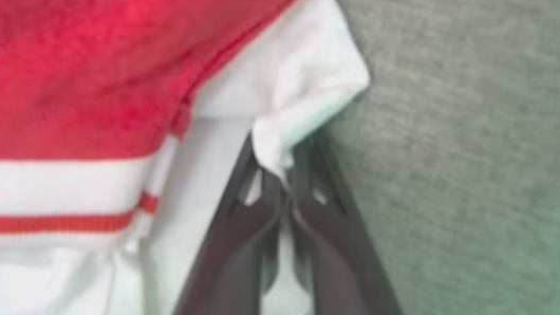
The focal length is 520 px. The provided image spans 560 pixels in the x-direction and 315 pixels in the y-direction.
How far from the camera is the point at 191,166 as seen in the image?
9.7 centimetres

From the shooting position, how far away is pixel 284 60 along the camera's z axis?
3.45 inches

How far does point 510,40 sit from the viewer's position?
8.4 centimetres

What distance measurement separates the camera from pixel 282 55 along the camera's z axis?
0.088 m

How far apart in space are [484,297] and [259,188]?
4.5cm

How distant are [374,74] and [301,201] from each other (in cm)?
2.6

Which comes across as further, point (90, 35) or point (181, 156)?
point (181, 156)

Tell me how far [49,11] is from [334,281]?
0.057 meters

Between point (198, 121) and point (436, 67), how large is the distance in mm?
44

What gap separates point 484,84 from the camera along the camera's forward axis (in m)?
0.086

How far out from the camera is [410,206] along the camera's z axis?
9.3 centimetres

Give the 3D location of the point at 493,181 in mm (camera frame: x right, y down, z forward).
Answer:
(36, 4, 89)

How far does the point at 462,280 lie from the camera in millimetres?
93

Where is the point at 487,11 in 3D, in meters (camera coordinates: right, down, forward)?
(0.034, -0.024, 0.083)

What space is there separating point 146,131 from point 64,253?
0.089 ft

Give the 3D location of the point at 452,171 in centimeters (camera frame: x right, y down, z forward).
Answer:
(3.0, 0.2, 9.0)

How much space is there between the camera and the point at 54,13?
0.075m

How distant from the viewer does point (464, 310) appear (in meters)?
0.094

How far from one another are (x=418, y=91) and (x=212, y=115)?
0.120ft

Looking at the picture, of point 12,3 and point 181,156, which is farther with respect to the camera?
point 181,156
